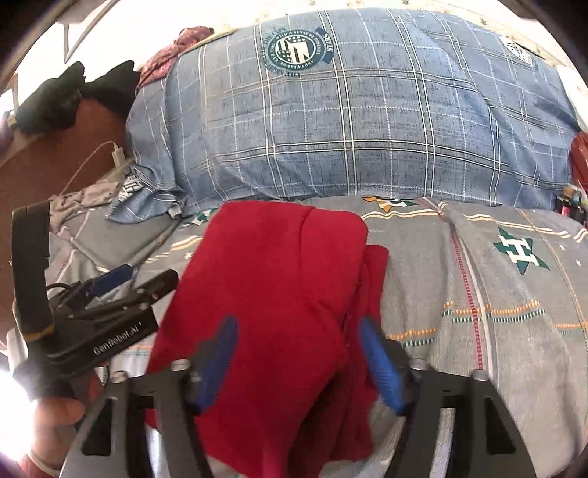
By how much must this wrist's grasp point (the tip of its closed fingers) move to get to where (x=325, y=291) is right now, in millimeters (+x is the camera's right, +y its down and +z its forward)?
(19, -15, 21)

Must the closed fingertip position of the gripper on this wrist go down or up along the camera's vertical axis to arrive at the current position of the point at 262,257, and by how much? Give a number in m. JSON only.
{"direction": "up", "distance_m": 0.038}

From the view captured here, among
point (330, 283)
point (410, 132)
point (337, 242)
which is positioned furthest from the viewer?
point (410, 132)

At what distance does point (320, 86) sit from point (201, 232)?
364 millimetres

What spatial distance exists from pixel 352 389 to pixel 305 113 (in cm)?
43.8

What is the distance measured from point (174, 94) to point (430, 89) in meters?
0.587

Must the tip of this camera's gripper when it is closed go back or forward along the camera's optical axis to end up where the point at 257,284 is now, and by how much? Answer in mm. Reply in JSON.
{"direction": "forward", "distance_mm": 49}

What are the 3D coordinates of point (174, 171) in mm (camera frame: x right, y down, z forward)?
(-290, -210, 457)

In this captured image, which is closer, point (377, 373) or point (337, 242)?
point (377, 373)

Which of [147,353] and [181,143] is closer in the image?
[147,353]

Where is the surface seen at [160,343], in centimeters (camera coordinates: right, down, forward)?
(-12.2, 7.6, 16.8)

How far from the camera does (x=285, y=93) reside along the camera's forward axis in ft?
1.181

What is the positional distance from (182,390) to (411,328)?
180 millimetres

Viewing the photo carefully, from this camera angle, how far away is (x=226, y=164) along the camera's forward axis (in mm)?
434

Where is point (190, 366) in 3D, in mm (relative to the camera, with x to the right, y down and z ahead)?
(-39, 40, 71)

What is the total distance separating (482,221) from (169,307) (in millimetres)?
439

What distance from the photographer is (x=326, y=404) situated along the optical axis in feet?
0.362

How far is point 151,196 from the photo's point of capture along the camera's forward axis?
1.516 feet

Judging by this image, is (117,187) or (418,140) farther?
(117,187)

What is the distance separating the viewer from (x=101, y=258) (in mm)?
329

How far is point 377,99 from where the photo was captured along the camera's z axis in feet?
1.074

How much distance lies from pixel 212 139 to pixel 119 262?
32.7 centimetres

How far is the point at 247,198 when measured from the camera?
48.2cm

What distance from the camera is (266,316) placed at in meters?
0.149

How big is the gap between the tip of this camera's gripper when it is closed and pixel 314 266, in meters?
0.058

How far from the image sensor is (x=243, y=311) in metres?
0.160

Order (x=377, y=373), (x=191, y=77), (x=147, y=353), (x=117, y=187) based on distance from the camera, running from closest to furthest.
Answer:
(x=377, y=373) < (x=147, y=353) < (x=191, y=77) < (x=117, y=187)
